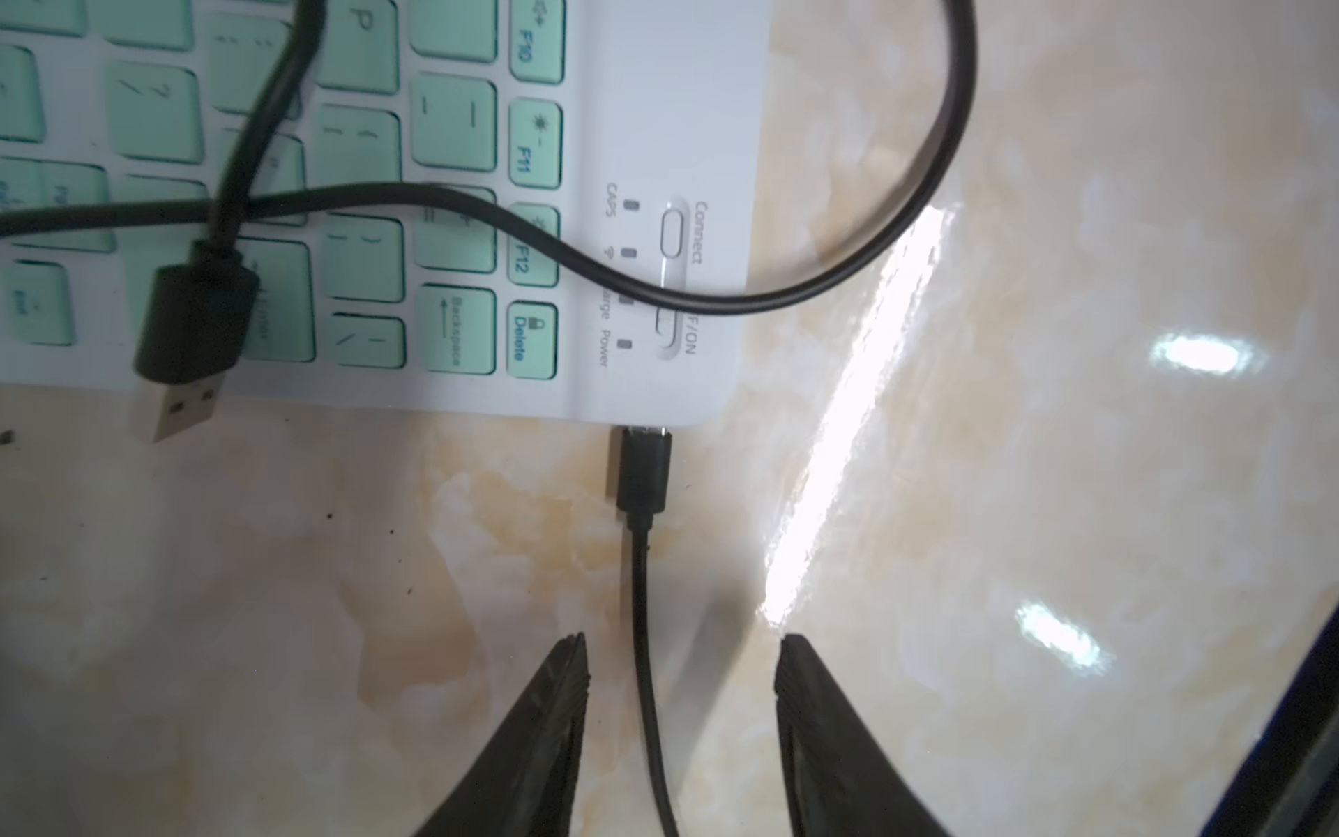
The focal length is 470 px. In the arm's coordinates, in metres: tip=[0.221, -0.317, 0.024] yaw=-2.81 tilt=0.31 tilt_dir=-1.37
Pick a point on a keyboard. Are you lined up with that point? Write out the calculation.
Keyboard: pixel (583, 111)
Where the gripper would land: (672, 624)
Error right in the image ≈ -0.016 m
Error up in the image ≈ 0.101 m
Image right, in the arm's axes = (cos(yaw), sin(yaw)) = (cos(-2.81), sin(-2.81)) = (-0.946, -0.326)
Image up, in the arm's axes = (-sin(yaw), cos(yaw)) = (0.326, -0.946)
Move = error right × image right + error up × image up = -0.016 × (-0.946, -0.326) + 0.101 × (0.326, -0.946) = (0.048, -0.090) m
Target = tip + move = (0.221, -0.317) + (0.048, -0.090) = (0.269, -0.407) m
Distance to move = √(0.048² + (-0.090)²) = 0.102 m
Lined up (within 0.02 m)? 0.102 ≥ 0.02, so no
